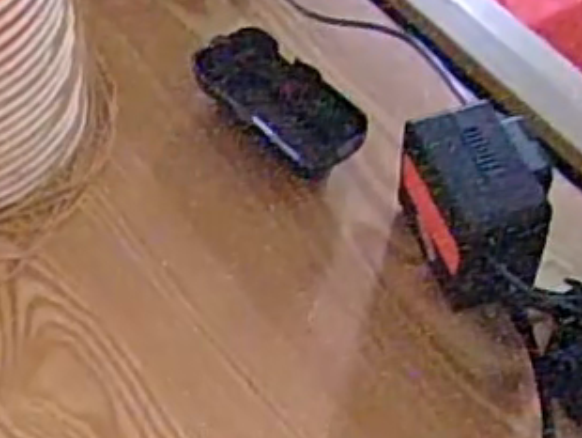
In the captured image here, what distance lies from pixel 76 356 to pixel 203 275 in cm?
7.8

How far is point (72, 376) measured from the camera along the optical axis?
540mm

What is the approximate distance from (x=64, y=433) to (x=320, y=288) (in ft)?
0.482

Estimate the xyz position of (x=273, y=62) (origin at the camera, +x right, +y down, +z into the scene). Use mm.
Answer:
(-10, -89, 632)

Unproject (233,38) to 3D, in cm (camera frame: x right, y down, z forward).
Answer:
(-3.3, -10.4, 64.0)

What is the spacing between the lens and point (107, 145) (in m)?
0.625

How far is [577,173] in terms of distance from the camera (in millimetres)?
577

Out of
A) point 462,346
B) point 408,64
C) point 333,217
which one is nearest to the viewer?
point 462,346

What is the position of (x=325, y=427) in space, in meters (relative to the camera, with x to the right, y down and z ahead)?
(0.017, 0.099, 0.529)

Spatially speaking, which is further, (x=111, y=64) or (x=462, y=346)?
(x=111, y=64)

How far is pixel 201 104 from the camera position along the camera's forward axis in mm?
638

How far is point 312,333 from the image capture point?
0.560m

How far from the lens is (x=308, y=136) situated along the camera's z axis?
24.24 inches

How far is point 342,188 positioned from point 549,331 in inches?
5.73

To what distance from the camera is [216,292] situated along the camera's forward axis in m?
0.572

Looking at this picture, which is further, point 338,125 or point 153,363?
point 338,125

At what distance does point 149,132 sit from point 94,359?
147mm

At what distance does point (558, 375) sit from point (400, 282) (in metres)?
0.098

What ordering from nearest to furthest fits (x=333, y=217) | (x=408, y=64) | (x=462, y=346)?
1. (x=462, y=346)
2. (x=333, y=217)
3. (x=408, y=64)

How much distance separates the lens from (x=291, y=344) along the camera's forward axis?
1.820 ft

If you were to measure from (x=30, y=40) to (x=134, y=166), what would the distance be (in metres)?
0.099

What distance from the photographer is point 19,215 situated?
59.5 cm
